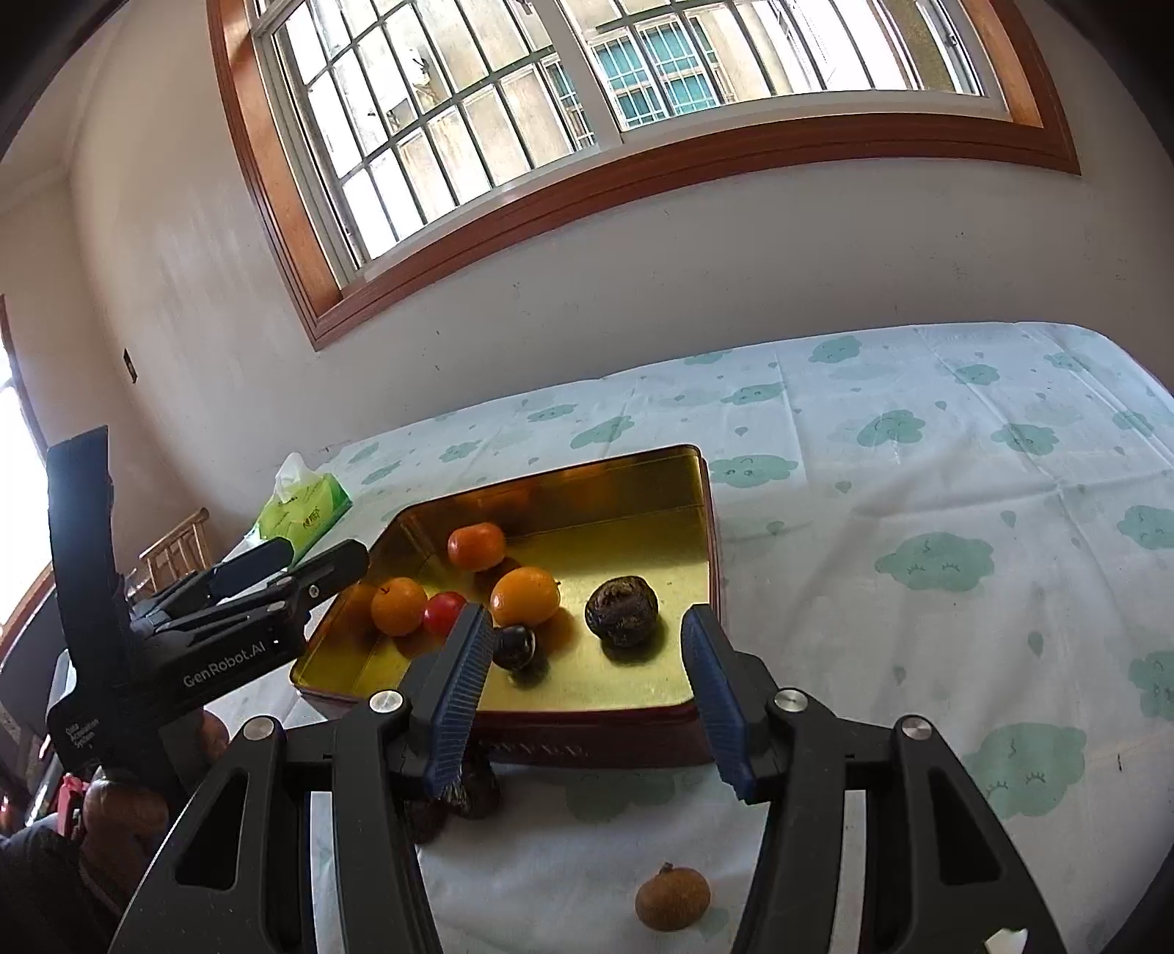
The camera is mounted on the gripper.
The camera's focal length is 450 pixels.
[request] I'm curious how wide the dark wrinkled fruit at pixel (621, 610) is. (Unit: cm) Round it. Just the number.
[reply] 4
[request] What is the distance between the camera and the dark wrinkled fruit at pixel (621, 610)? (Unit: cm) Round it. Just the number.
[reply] 22
